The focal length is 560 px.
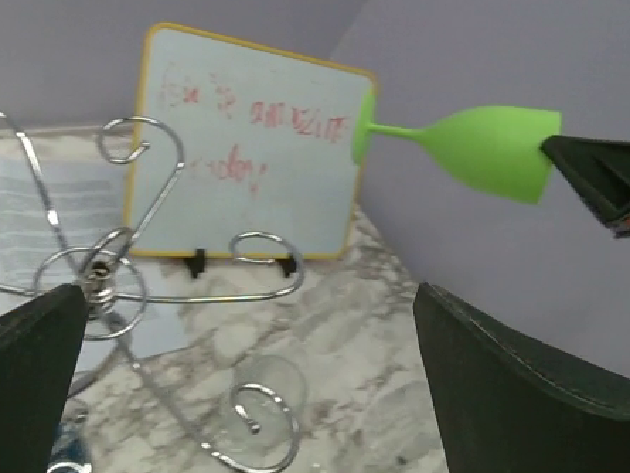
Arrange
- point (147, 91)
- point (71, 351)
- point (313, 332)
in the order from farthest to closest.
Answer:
1. point (313, 332)
2. point (147, 91)
3. point (71, 351)

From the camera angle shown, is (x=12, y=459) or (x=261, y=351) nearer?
(x=12, y=459)

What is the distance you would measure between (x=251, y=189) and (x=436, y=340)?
0.625 m

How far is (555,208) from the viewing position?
82.9cm

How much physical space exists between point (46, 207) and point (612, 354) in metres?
0.795

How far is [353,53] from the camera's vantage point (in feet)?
3.337

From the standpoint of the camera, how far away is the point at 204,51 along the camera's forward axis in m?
0.657

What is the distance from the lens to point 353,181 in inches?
33.07

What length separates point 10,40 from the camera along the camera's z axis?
620 mm

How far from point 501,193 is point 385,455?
388 mm

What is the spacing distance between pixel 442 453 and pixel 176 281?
16.73 inches

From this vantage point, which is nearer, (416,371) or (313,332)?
(313,332)

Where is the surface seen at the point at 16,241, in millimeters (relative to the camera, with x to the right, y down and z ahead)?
(-345, 6, 615)

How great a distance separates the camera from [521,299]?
896 mm

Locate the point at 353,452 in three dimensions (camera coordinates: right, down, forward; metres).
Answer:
(0.046, 0.265, 0.689)

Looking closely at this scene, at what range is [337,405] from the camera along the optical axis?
0.721m

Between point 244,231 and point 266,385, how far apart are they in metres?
0.207

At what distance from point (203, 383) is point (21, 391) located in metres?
0.555

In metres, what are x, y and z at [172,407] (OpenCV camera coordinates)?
(-0.157, 0.186, 0.598)

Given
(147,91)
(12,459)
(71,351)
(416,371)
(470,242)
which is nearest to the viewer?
(12,459)

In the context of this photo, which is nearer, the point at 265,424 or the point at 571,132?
the point at 265,424

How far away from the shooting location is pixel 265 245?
2.557 feet

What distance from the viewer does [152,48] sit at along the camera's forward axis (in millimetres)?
620
